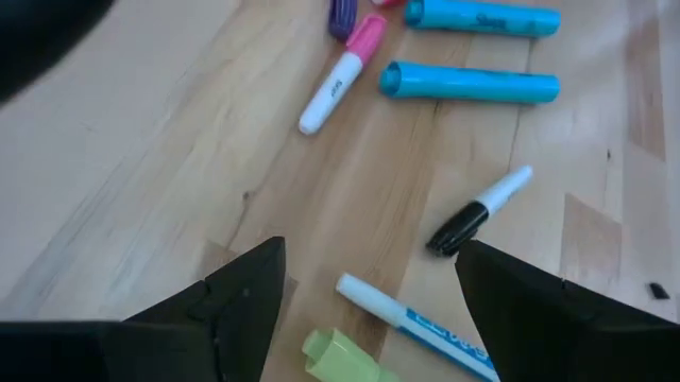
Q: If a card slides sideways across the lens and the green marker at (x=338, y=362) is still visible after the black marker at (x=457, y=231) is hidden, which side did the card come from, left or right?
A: Right
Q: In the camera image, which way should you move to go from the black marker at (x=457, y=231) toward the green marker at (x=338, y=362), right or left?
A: Left
